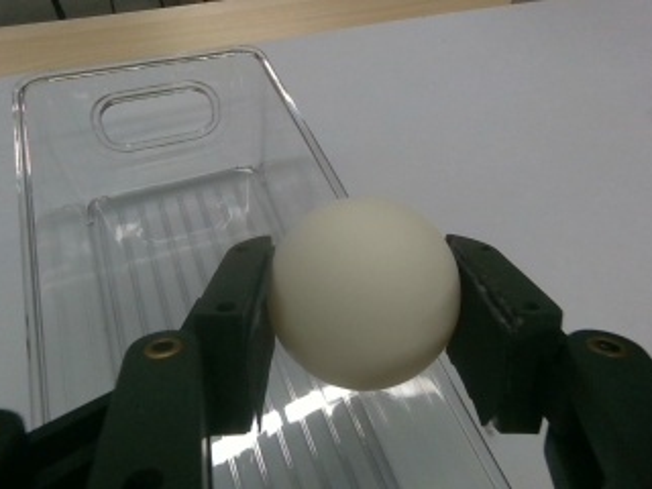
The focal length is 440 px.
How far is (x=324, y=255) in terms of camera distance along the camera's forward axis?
73 mm

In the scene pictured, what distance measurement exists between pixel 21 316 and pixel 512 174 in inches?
10.77

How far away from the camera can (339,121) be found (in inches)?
11.14

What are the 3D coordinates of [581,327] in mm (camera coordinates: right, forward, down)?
(125, 218, 40)

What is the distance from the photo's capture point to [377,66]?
1.054ft

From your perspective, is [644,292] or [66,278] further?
[644,292]

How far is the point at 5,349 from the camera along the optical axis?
0.183 m

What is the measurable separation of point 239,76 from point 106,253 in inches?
4.15

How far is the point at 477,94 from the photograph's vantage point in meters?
0.316

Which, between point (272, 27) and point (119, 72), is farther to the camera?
point (272, 27)

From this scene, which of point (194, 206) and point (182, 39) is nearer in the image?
point (194, 206)

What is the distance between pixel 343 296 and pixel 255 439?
0.127m

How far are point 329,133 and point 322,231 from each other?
0.690 ft

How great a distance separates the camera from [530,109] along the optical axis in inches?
12.37

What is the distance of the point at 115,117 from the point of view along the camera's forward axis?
19.5 cm

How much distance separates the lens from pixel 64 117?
7.24 inches

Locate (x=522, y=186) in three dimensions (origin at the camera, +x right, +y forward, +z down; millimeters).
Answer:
(119, 269, -35)

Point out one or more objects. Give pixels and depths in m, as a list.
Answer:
- white ball (363, 292): 0.071 m
- bin (58, 245): 0.210 m
